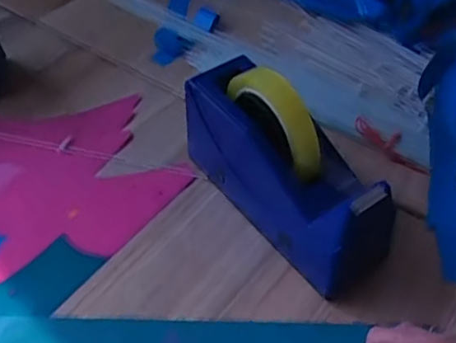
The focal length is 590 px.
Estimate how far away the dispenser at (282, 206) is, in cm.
49.0
